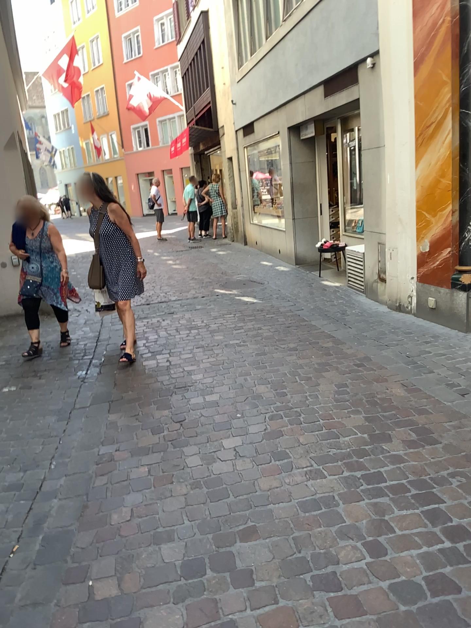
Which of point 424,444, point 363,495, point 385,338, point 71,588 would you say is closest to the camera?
point 71,588

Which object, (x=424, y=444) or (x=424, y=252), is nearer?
(x=424, y=444)

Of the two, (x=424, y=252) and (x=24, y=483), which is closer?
(x=24, y=483)

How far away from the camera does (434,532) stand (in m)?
2.06

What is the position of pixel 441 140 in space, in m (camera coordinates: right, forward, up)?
(1.71, 4.36, 1.44)

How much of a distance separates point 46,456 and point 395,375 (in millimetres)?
2364

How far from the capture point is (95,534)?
2.25m

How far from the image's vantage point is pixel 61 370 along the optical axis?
449 centimetres

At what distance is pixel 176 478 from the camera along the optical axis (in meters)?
2.62

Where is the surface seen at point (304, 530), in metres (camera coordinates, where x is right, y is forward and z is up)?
(0.28, 2.14, -0.89)

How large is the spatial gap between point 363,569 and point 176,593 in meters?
0.68

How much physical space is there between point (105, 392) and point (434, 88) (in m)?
3.64

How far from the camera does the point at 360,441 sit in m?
2.81

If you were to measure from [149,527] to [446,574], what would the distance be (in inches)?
46.7

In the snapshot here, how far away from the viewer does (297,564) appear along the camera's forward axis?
6.39ft

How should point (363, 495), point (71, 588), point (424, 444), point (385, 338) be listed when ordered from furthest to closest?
point (385, 338) → point (424, 444) → point (363, 495) → point (71, 588)

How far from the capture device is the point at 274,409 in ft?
10.9

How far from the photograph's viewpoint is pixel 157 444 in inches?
118

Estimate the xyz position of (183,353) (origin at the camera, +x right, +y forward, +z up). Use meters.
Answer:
(-0.46, 4.62, -0.36)

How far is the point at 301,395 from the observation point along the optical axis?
3506mm

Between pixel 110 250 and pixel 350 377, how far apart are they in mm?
2297

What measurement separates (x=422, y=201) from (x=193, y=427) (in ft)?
9.55
